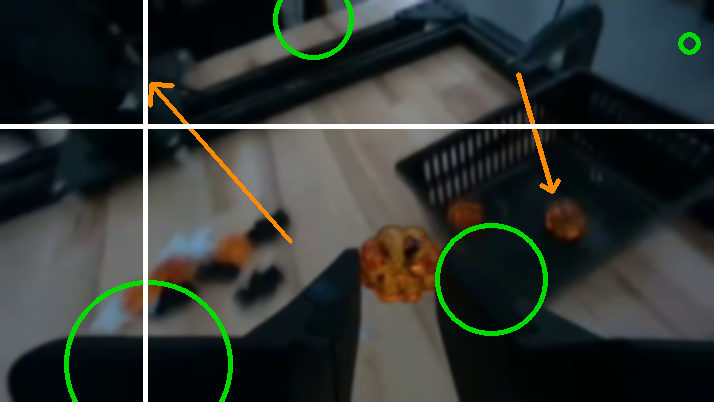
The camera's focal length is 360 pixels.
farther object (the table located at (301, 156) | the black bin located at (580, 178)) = The table
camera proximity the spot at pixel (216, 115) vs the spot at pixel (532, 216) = The spot at pixel (532, 216)
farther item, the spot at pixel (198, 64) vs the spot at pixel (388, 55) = The spot at pixel (198, 64)
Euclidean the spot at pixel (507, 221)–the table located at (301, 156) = 0.179 m
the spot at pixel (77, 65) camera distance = 0.269 m
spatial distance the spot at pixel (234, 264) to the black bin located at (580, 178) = 0.249 m
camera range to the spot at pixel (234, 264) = 0.256 m
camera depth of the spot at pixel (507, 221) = 0.238 m
